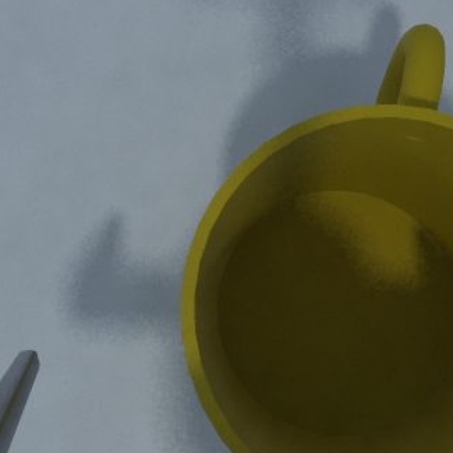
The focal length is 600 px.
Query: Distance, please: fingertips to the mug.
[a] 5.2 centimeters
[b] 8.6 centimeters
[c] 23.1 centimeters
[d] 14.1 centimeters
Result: b
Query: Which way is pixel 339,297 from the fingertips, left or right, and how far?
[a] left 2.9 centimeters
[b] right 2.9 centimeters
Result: b
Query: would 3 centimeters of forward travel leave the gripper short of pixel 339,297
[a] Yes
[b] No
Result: a
